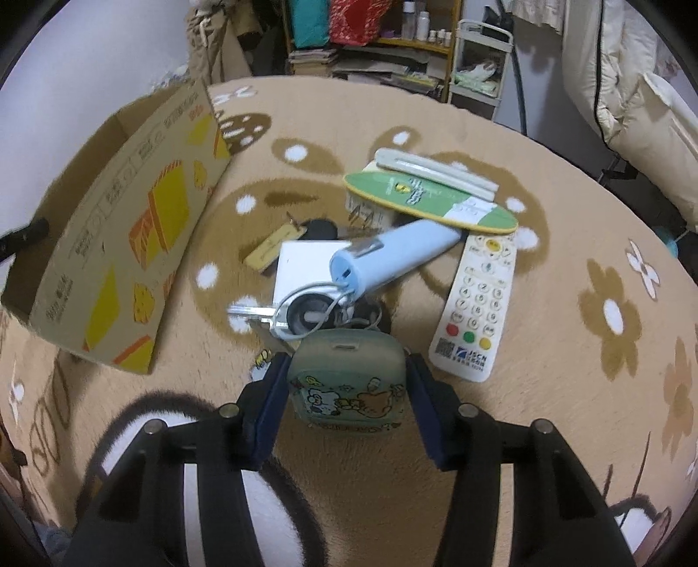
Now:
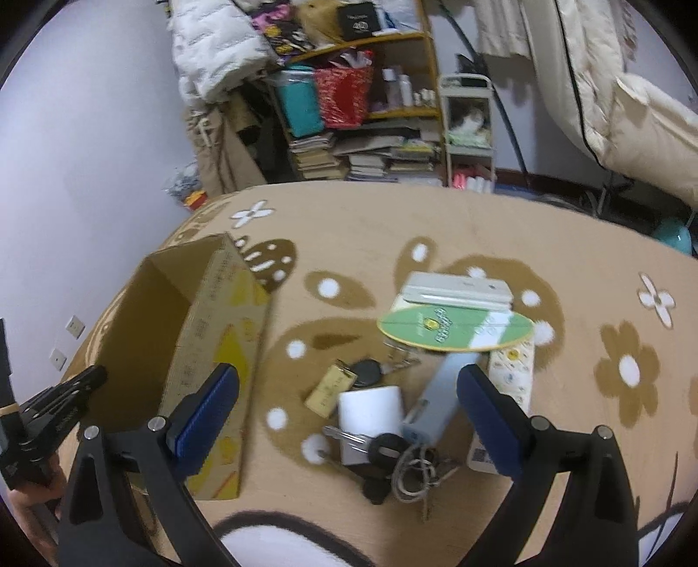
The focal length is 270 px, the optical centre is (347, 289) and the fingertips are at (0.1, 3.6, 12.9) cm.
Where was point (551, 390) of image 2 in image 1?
[532, 298]
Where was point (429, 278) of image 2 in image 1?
[408, 155]
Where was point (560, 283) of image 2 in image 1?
[548, 204]
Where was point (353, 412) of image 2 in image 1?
[293, 262]
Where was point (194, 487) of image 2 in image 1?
[89, 338]
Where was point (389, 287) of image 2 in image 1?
[362, 159]
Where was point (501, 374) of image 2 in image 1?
[477, 260]
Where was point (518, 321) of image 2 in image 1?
[501, 213]
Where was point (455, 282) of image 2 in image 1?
[436, 163]
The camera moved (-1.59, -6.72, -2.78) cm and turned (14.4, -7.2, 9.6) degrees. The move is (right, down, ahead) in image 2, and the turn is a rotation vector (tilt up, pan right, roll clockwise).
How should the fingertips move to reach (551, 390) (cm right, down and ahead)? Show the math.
Match in image 1: (532, 298)
Lens distortion: too large to triangulate
Depth by eye ≈ 17.3 cm
Right of the camera ≈ 17.8 cm
Down from the camera ≈ 8.8 cm
From the fingertips = (right, down, depth) - fingertips = (17.8, 8.8, 17.3) - (0.1, 3.6, 12.9) = (17.7, 5.2, 4.4) cm
If I closed now, would that point be between the fingertips? no
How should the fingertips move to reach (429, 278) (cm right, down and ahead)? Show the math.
Match in image 1: (408, 155)
Lens distortion: too large to triangulate
Depth by eye ≈ 26.3 cm
Right of the camera ≈ 8.3 cm
Down from the camera ≈ -1.1 cm
From the fingertips = (right, down, depth) - fingertips = (8.3, -1.1, 26.3) - (0.1, 3.6, 12.9) = (8.2, -4.7, 13.4) cm
If I closed now, would that point be between the fingertips? no
